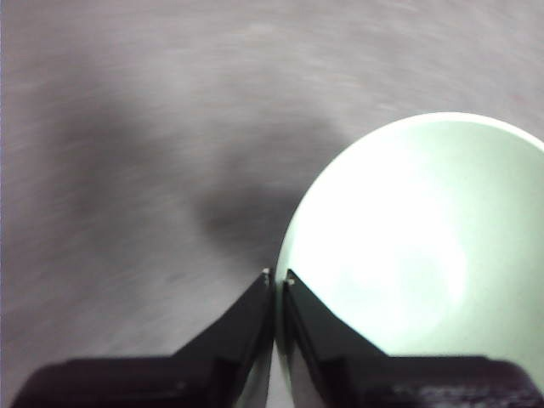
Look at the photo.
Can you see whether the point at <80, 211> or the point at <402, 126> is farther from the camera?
The point at <80, 211>
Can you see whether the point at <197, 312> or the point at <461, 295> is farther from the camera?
The point at <197, 312>
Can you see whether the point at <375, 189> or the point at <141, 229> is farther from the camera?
The point at <141, 229>
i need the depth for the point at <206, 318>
26.6cm
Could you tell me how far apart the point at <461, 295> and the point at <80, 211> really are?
23.6cm
